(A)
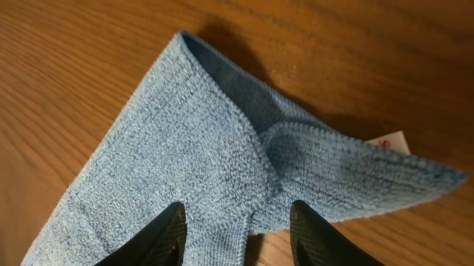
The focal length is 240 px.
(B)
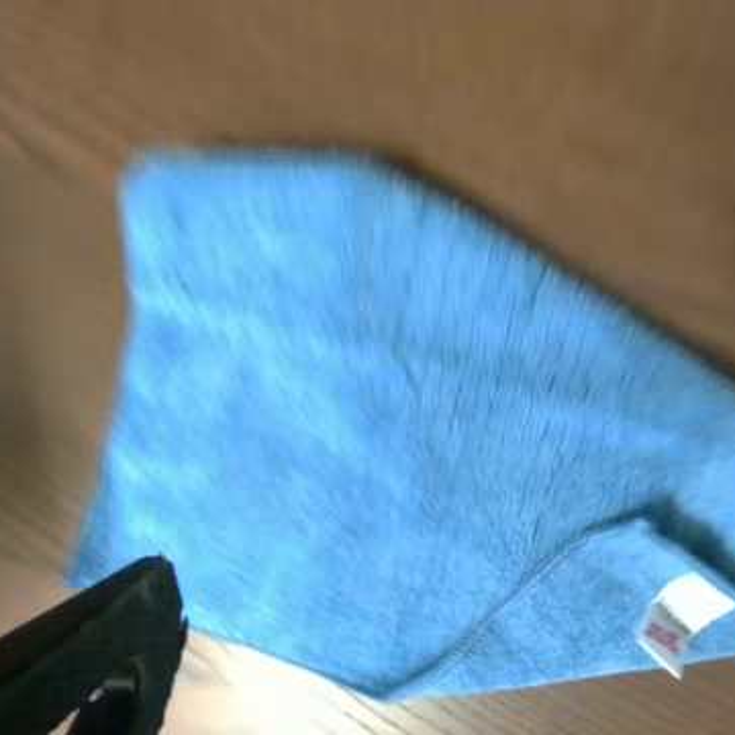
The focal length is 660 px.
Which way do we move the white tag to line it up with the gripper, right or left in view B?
left
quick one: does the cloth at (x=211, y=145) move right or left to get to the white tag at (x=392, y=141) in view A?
right
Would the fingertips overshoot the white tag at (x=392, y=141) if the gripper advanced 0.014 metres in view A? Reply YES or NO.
NO
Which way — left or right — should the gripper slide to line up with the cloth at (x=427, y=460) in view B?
left
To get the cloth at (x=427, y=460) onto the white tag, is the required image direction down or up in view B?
down
